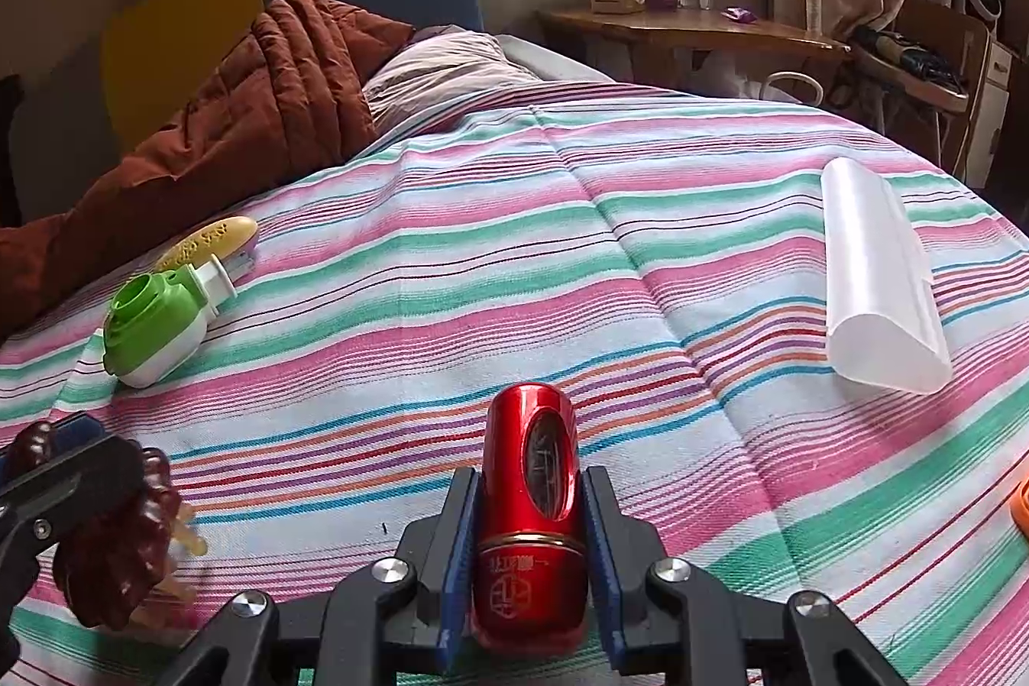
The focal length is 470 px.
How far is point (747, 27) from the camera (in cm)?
65.4
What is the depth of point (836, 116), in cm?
33.3
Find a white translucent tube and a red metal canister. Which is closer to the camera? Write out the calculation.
White translucent tube: at (880, 297), depth ≈ 12.7 cm
Red metal canister: at (531, 510), depth ≈ 9.9 cm
Depths: 9.9 < 12.7
Closer to the camera: red metal canister
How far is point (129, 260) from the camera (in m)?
0.273
